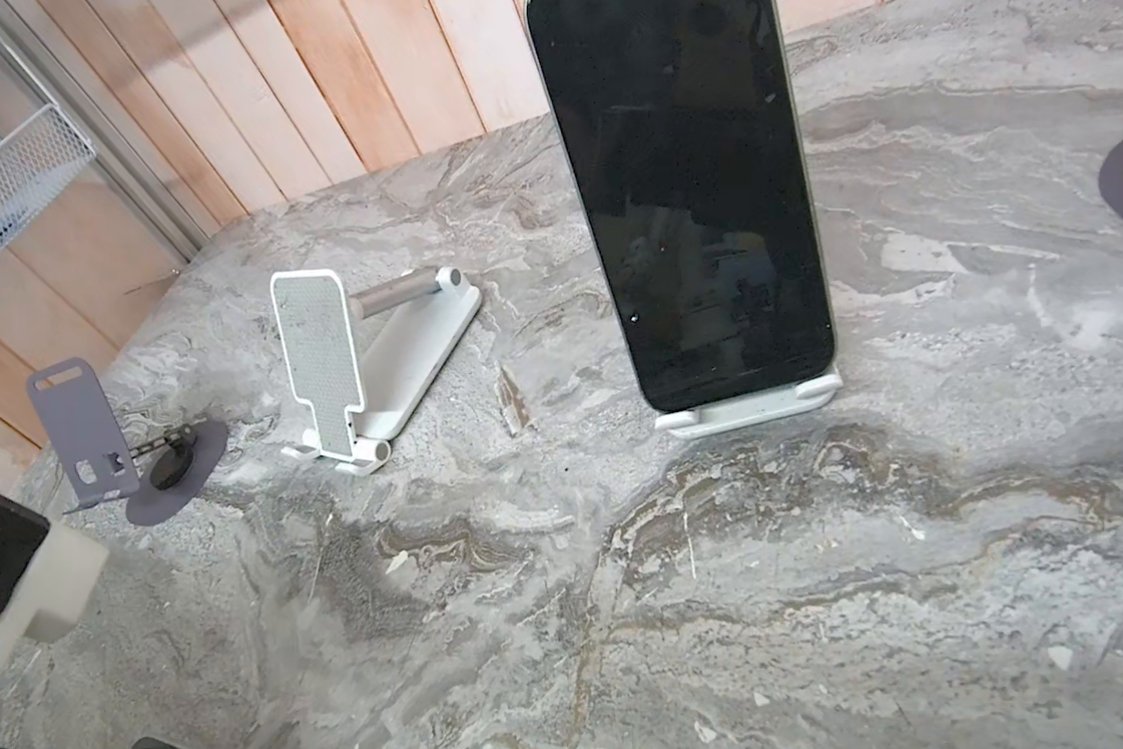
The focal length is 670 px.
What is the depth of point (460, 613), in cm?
27.8
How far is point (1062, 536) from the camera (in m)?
0.192
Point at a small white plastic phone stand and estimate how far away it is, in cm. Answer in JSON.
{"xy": [742, 410], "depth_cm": 25.7}
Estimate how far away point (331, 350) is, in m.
0.349
